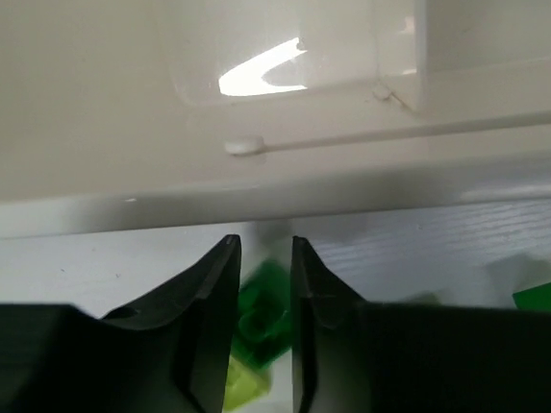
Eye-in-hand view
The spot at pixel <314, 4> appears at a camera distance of 5.0in.
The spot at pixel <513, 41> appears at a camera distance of 4.8in.
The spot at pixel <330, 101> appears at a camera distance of 4.7in.
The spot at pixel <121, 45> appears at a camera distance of 5.6in.
